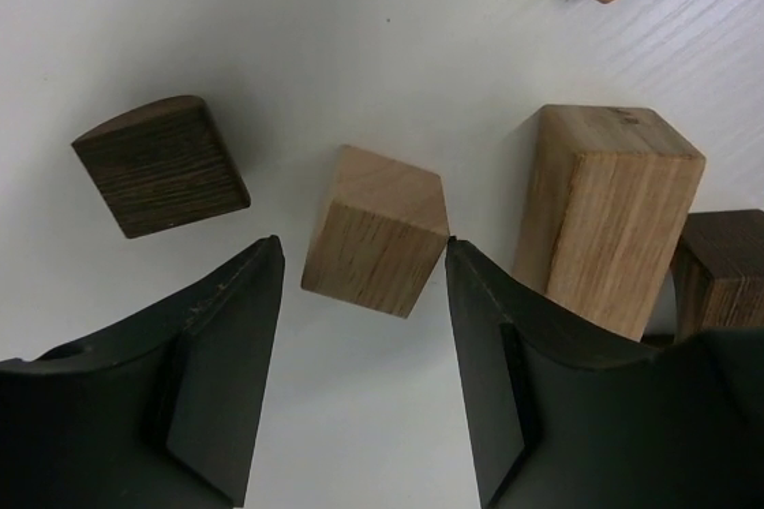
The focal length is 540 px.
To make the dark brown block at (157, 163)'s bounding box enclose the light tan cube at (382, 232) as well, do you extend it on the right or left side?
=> right
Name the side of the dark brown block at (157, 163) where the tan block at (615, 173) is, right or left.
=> right
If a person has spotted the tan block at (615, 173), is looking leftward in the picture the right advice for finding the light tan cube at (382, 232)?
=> yes
